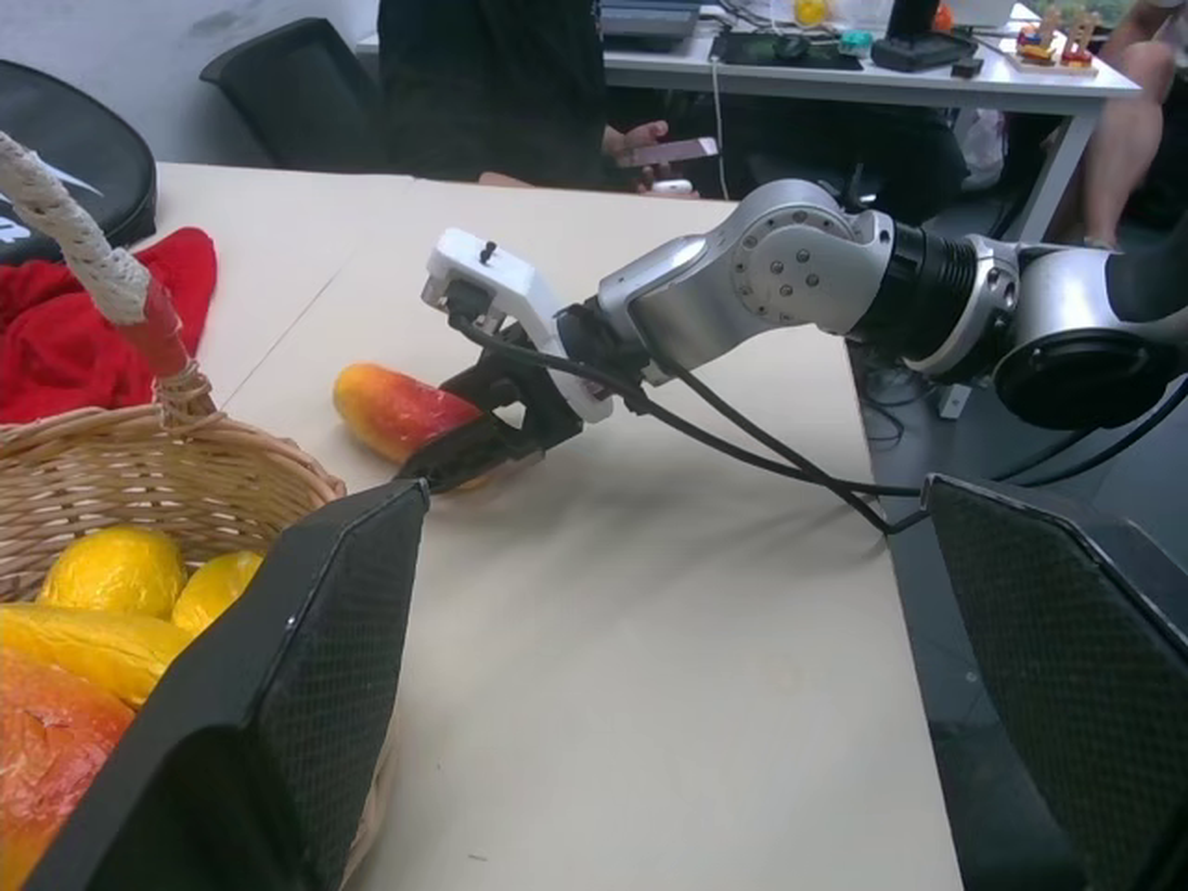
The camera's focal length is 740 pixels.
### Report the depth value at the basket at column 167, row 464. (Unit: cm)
Roughly 30.2 cm from the viewpoint.

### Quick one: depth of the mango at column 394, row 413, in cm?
About 39.7 cm.

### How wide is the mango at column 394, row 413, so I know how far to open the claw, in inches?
Somewhere near 1.7 in.

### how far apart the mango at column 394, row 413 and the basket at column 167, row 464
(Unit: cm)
Straight line: 12.0 cm.

